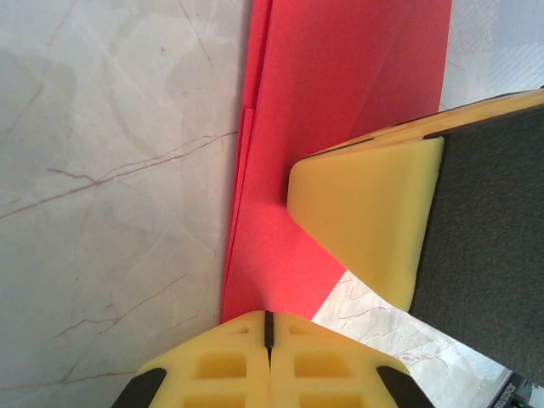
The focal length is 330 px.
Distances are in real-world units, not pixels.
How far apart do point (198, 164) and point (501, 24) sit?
0.578 feet

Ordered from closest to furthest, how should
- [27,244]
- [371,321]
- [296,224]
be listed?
[27,244]
[296,224]
[371,321]

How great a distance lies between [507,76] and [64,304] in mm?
225

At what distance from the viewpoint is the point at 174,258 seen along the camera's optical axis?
7.5 cm

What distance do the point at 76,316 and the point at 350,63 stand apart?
9.5 centimetres

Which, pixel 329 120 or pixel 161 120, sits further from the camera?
pixel 329 120

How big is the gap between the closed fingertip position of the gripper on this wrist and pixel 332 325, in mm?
37

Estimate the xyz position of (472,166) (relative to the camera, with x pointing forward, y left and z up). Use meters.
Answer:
(0.055, -0.034, 0.006)

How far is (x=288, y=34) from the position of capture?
3.22 inches

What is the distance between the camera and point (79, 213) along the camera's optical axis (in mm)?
61

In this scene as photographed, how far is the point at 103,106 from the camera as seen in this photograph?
0.197 feet

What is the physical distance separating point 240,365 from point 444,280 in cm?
4.4

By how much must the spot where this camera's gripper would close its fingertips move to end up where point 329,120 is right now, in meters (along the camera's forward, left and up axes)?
(0.005, -0.017, 0.060)

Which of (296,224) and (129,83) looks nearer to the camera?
(129,83)

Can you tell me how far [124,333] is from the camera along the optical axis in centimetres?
7.1

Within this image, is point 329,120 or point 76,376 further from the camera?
point 329,120

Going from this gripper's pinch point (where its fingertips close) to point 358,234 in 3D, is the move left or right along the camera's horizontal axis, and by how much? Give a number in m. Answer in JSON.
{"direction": "right", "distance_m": 0.018}

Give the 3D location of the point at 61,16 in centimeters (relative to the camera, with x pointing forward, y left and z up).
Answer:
(5.4, 3.3, 3.1)

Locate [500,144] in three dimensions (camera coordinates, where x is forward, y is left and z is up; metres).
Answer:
(0.052, -0.037, 0.010)

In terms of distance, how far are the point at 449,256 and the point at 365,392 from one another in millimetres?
28

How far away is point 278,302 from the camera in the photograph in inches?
3.87

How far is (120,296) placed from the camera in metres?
0.069

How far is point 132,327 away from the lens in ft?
0.236

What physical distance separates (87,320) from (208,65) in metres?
0.058

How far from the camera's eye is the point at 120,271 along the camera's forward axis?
0.223 feet

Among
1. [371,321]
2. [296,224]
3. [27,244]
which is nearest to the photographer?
[27,244]

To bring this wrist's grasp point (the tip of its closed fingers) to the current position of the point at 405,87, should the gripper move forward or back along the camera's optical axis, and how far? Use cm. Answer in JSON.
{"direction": "forward", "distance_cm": 2.6}
